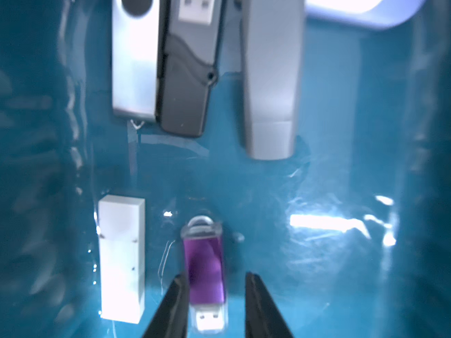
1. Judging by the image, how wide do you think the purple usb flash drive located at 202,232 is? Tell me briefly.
Around 0.6 inches, I'd say.
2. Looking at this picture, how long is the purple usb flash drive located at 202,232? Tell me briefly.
Somewhere around 2.1 inches.
